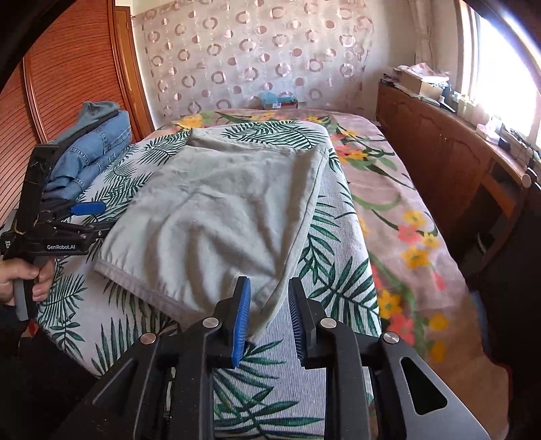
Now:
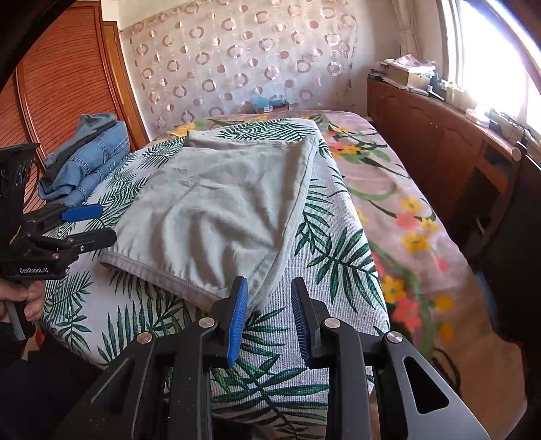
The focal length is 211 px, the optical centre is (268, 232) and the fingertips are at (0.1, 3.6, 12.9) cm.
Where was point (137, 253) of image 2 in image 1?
[131, 266]
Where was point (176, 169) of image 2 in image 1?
[175, 172]
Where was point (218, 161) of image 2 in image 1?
[220, 166]
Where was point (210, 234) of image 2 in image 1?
[207, 253]
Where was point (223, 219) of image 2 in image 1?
[222, 238]
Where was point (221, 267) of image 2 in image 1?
[218, 293]
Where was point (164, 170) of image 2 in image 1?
[163, 172]
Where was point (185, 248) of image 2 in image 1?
[181, 266]
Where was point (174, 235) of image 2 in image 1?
[170, 249]
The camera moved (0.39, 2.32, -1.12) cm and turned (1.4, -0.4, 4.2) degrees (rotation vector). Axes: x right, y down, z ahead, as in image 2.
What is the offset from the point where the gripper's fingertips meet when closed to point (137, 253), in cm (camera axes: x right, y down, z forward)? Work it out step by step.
Same point in image 1: (131, 266)
Lens distortion: too large to triangulate
Depth by eye ≈ 16.6 cm
Right of the camera ≈ -12.1 cm
Down from the camera ≈ 2.0 cm
Offset = (right, down, depth) - fingertips = (-12.1, 2.0, 16.6) - (0.1, 3.6, 12.9) = (-12.2, -1.6, 3.7) cm
Would the fingertips close on that exact spot? no
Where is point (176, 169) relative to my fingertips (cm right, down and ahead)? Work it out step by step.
Same point in image 1: (175, 172)
Lens distortion: too large to triangulate
Depth by eye ≈ 25.0 cm
Right of the camera ≈ -12.2 cm
Down from the camera ≈ -8.2 cm
Offset = (right, down, depth) - fingertips = (-12.2, -8.2, 25.0) - (0.1, 3.6, 12.9) = (-12.3, -11.8, 12.1) cm
Would the fingertips close on that exact spot? no
